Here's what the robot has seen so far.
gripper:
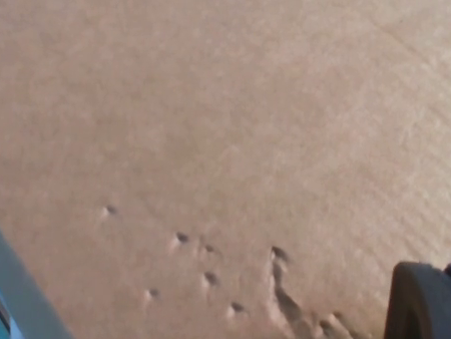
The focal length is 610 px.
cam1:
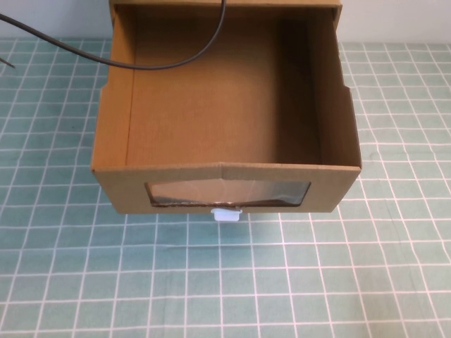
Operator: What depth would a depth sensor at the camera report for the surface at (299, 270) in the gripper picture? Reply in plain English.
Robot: That's 12.5cm.
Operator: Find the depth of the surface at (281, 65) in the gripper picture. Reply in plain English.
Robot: 15.5cm or so.
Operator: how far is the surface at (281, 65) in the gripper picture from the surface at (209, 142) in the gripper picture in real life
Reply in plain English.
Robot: ~3.0cm
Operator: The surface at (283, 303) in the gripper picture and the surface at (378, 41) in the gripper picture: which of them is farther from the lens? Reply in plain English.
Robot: Looks like the surface at (378, 41) in the gripper picture.
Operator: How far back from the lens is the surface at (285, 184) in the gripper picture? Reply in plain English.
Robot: Depth: 13.6cm.
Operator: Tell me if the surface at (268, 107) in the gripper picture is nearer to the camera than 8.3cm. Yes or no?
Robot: No
